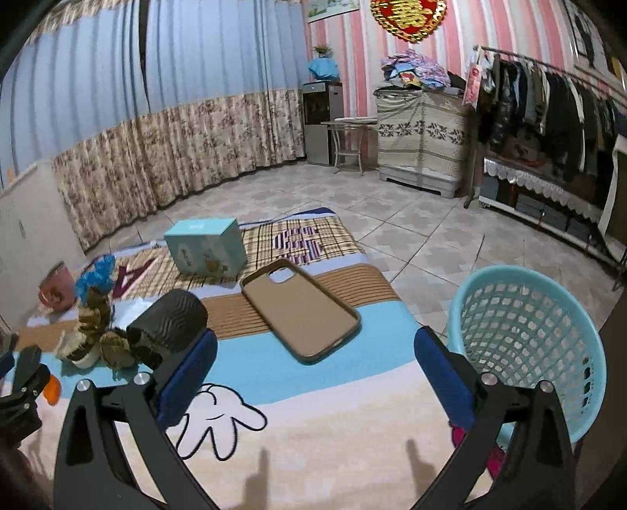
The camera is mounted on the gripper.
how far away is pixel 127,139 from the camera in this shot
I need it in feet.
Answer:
4.8 ft
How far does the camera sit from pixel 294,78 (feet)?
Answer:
7.7 ft
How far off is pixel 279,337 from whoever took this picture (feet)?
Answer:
0.7 ft
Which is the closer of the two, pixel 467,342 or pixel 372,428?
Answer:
pixel 372,428
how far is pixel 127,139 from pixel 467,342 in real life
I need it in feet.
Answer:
8.2 ft
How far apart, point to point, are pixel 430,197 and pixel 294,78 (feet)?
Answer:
7.0 ft
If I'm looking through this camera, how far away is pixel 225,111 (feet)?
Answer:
6.8 ft
